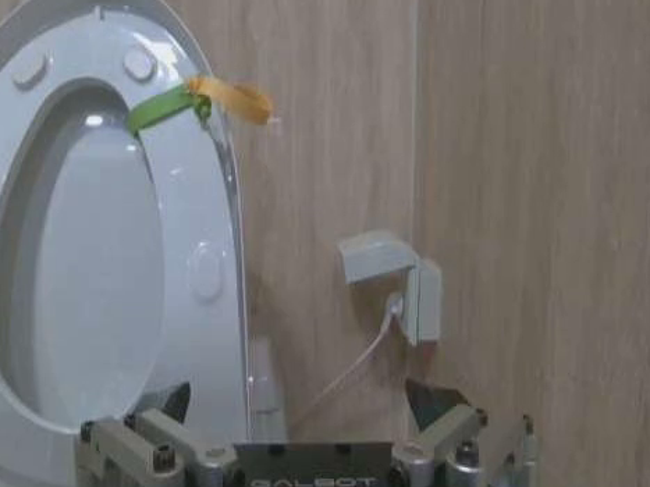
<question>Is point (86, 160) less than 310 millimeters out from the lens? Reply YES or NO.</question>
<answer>NO</answer>
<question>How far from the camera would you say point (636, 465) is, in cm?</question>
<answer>37.8</answer>
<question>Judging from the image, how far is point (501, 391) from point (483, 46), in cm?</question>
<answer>34.3</answer>
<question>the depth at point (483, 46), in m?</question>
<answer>0.628</answer>
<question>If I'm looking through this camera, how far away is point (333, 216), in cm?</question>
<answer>79.3</answer>
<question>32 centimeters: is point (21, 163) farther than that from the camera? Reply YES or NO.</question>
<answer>YES</answer>
